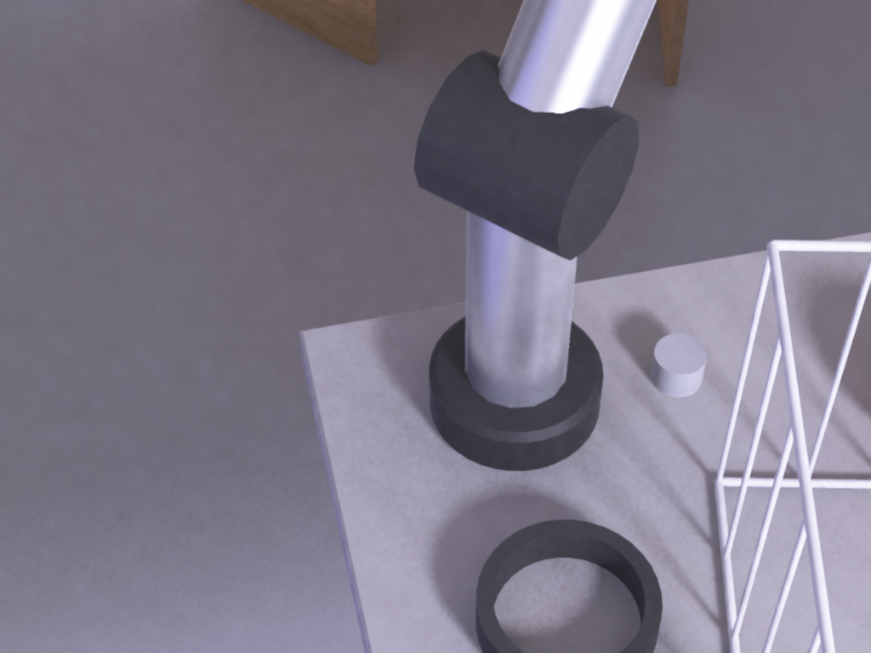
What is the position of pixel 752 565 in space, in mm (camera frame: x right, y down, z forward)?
(149, 113, 777)

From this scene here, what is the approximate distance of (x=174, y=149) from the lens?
6.715 ft

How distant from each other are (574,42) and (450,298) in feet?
3.811

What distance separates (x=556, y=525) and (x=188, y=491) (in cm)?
93.6

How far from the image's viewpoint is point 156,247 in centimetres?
194.4

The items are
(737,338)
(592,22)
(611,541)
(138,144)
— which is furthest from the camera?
(138,144)

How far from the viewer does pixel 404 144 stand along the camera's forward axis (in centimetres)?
204.9

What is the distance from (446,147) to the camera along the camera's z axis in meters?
0.756

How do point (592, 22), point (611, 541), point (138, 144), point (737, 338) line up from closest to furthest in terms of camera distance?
point (592, 22), point (611, 541), point (737, 338), point (138, 144)

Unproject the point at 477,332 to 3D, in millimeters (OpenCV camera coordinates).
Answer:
(22, 3, 854)

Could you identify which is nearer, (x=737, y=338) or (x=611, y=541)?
(x=611, y=541)

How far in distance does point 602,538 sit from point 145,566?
0.918 metres

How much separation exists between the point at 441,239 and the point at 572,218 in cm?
120.2

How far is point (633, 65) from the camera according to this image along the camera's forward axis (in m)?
2.137

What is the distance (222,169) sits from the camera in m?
2.024

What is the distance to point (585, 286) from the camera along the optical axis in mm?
986

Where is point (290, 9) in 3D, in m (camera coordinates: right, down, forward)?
(-0.190, -0.415, 2.163)

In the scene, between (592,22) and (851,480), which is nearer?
(592,22)

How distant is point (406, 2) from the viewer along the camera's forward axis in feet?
7.278

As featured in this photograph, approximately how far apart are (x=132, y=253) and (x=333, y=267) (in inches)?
9.35

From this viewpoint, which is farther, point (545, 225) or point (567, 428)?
point (567, 428)

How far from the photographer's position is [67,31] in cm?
218.6

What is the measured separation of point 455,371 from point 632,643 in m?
0.181
